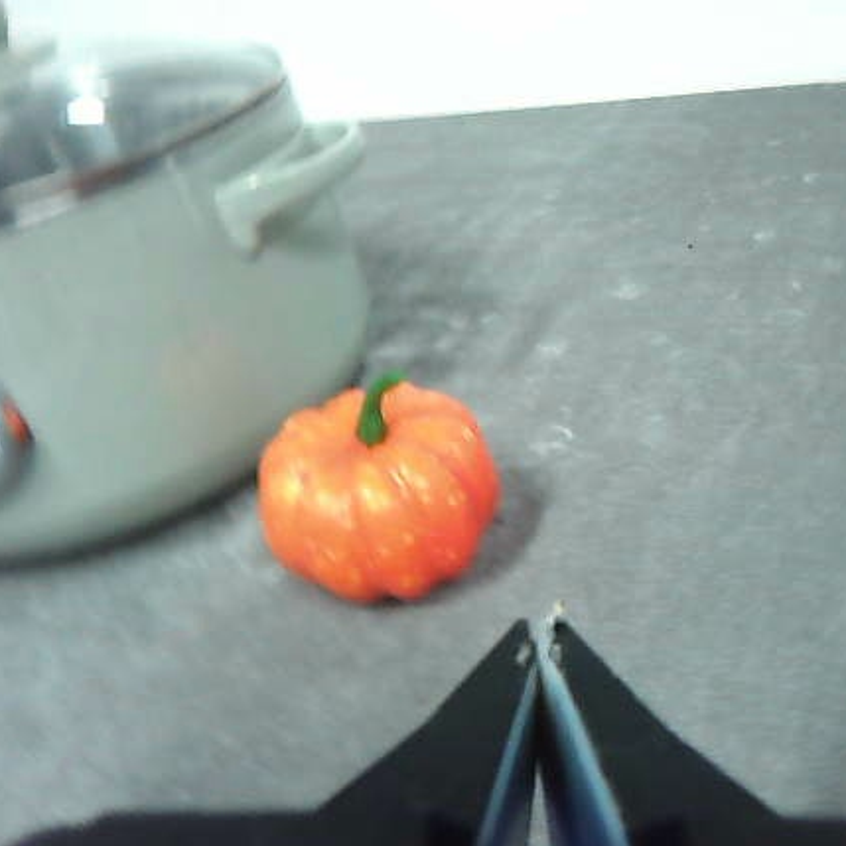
In this image, the depth of the orange pumpkin is roughly 285 mm.
The orange pumpkin has a width of 81 mm.
